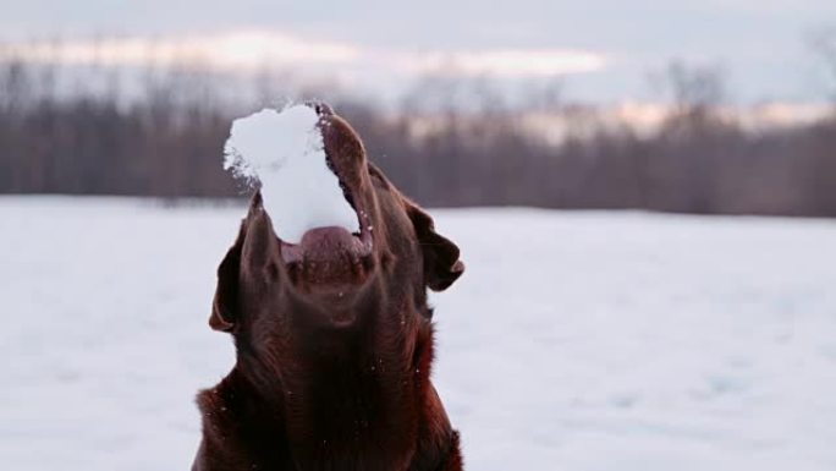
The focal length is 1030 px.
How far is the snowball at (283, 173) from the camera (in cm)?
218.9
